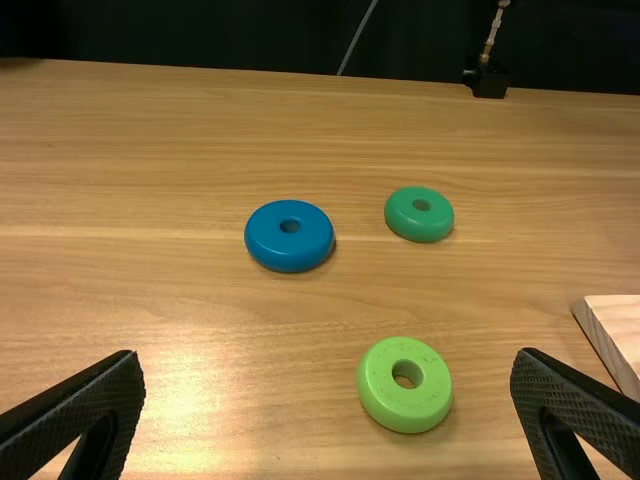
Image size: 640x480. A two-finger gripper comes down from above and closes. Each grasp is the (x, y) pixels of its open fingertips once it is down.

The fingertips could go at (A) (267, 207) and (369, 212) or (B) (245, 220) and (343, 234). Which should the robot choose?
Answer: B

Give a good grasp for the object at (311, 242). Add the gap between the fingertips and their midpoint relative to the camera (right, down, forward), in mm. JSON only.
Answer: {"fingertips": [[231, 240], [345, 243]], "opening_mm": 87, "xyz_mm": [-26, 3, 299]}

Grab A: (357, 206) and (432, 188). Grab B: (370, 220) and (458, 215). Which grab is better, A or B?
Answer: B

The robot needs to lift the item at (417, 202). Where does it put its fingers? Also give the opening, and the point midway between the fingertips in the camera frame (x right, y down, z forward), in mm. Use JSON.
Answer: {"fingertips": [[372, 206], [463, 233]], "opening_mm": 79, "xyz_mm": [79, -16, 332]}

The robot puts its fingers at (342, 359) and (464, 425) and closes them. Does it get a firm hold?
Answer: Yes

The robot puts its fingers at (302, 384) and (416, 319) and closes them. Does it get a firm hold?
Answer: No

